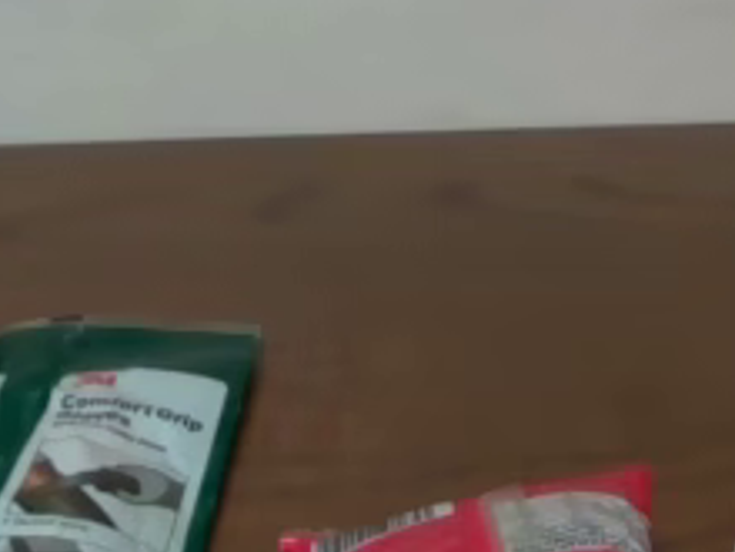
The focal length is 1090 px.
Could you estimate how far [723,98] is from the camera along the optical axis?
614 millimetres

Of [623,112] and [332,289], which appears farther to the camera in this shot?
[623,112]

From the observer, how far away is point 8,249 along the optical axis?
1.621 ft

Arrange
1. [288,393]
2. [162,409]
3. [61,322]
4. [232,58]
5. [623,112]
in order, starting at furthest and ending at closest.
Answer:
1. [623,112]
2. [232,58]
3. [61,322]
4. [288,393]
5. [162,409]

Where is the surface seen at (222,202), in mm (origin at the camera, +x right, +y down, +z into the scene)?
(-73, -37, 539)

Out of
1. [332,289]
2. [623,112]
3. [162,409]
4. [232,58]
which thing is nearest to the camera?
[162,409]

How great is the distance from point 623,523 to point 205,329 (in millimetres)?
208

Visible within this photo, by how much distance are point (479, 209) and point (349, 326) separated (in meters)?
0.122

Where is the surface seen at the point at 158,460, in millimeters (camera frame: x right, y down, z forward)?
(-68, 60, 347)

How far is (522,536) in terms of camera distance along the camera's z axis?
275 mm

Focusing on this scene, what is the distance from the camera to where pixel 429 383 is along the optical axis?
413 mm

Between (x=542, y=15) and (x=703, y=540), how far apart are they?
31.6cm

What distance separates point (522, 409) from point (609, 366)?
4.6cm

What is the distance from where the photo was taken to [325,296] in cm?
46.5

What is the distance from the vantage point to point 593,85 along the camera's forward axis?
600 mm

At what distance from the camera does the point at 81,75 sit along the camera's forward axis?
569 millimetres

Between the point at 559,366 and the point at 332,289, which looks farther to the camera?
the point at 332,289

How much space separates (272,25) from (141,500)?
0.310 m

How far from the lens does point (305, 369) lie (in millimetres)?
419

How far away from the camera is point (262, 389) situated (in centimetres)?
40.7

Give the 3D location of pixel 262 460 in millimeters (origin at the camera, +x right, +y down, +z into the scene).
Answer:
(-37, 64, 373)

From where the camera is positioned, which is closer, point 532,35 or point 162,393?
point 162,393

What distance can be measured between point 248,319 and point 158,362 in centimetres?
5.7
